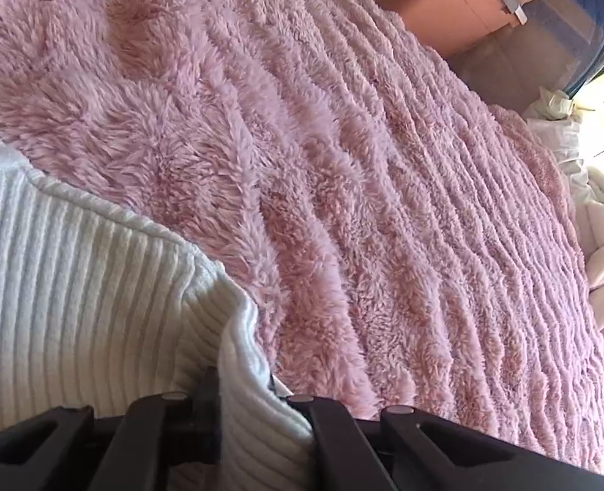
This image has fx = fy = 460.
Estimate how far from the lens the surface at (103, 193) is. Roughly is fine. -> 18 cm
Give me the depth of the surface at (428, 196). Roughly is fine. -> 42 cm
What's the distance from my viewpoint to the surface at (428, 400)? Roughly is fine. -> 30 cm
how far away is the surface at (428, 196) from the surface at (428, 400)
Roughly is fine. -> 20 cm
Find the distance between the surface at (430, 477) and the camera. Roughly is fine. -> 6 cm
